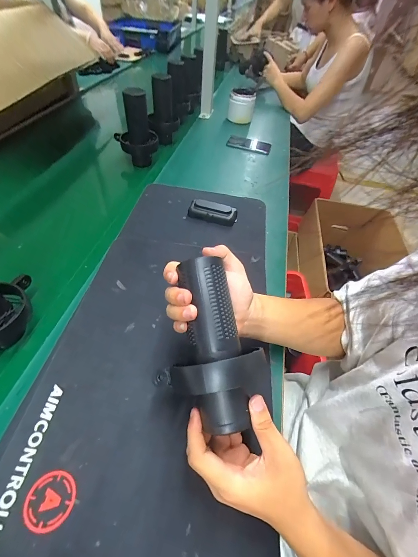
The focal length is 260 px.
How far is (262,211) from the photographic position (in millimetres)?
637

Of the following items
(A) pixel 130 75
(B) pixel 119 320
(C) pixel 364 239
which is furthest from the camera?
(C) pixel 364 239

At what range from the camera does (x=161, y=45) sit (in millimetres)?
1398

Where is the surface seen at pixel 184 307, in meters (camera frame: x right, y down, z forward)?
(-0.024, 0.029, 0.261)

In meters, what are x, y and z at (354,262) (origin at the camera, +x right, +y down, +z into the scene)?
(0.874, -0.094, 1.565)

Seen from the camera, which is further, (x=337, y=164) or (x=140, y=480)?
(x=337, y=164)

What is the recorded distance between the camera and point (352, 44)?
924 mm

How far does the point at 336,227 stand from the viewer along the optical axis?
4.934ft

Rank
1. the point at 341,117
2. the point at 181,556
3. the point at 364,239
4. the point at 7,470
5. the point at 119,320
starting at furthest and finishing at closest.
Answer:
the point at 364,239 → the point at 341,117 → the point at 119,320 → the point at 7,470 → the point at 181,556

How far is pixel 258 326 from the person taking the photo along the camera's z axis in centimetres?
32.7

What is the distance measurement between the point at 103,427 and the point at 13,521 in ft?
0.344

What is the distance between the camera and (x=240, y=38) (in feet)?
4.615

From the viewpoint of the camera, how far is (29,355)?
419mm

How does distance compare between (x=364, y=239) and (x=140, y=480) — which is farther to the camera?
(x=364, y=239)

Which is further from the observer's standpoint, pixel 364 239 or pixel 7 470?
pixel 364 239

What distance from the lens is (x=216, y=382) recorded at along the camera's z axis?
224mm

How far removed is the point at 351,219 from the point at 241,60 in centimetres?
104.6

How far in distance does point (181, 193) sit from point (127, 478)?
55.6 cm

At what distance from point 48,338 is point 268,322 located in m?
0.311

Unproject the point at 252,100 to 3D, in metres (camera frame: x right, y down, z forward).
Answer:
(0.150, -0.618, 0.909)

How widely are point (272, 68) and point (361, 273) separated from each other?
1.167 m

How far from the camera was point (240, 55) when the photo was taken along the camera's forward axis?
1.313 meters

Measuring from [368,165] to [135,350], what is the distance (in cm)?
197.8
